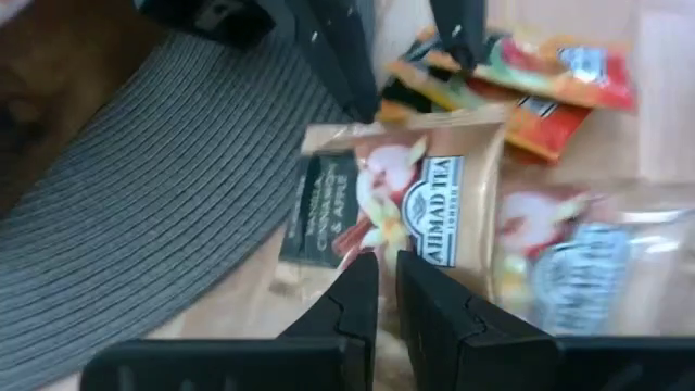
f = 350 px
Q: Is the distance from the camera to the beige-white tea sachet at (402,200) smaller than the distance from the camera to the grey mat at (131,207)? True or false?
A: True
Q: Is the spot at (203,335) in excess of 0.07 metres from the lens? True or false?
A: True
Q: Could you estimate how far the spot at (327,52) is from the camera?
A: Somewhere near 0.107 metres.
Q: How far off is the spot at (50,142) from whoever took this picture?
A: Close to 0.158 metres.
